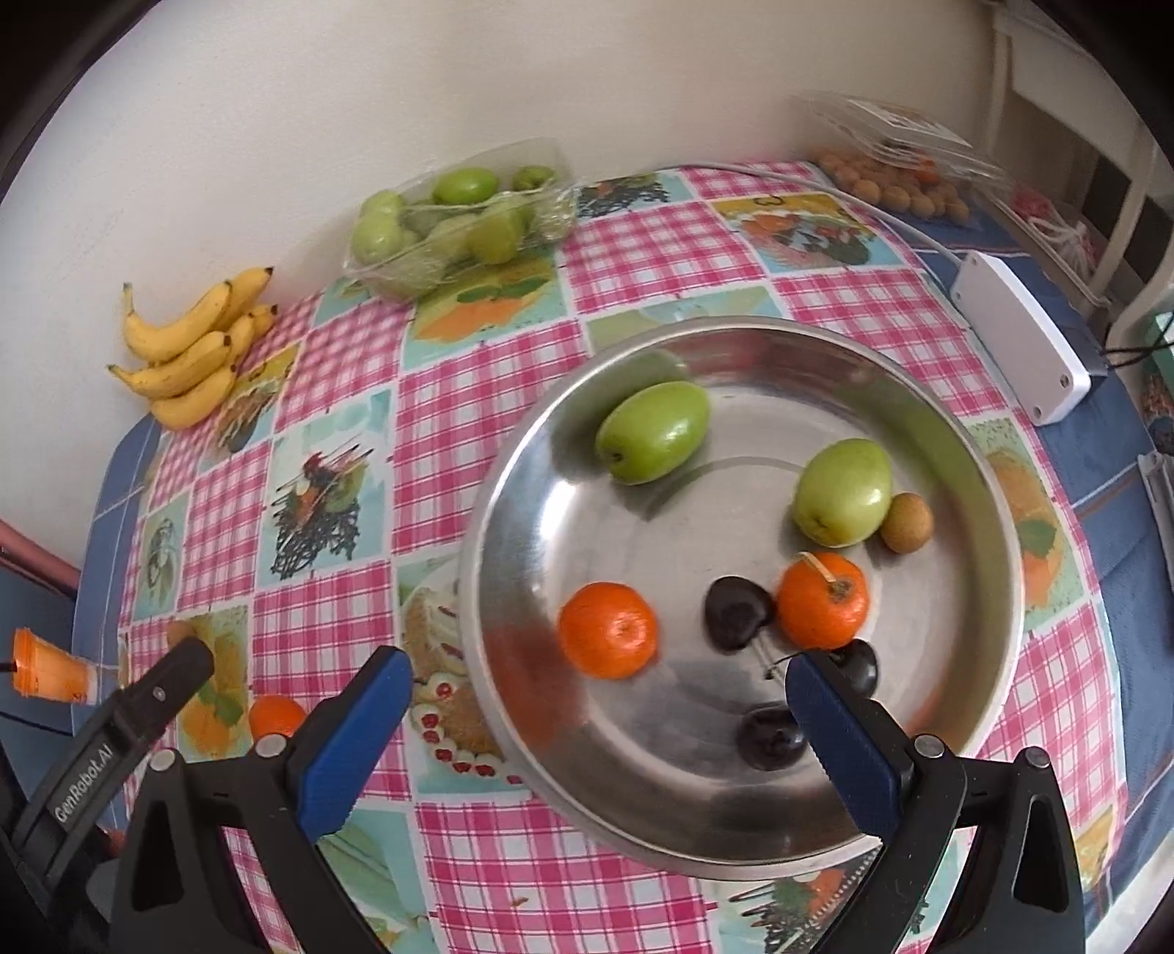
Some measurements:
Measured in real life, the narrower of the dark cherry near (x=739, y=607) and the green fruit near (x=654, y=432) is the dark cherry.
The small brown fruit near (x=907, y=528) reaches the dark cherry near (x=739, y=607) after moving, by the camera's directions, 3 inches left, 1 inch down and 0 inches forward.
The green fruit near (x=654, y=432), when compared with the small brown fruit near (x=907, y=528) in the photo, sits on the left.
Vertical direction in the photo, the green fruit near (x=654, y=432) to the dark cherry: down.
